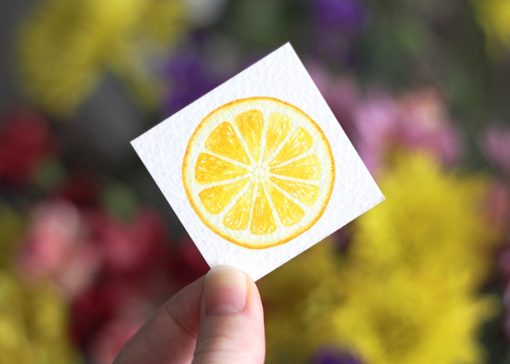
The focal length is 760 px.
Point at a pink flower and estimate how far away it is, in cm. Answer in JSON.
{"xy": [404, 128], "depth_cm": 29.8}
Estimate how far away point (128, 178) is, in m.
0.374
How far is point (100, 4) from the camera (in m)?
0.361
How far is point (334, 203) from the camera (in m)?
0.255
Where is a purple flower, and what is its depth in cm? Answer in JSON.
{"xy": [187, 81], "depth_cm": 33.6}
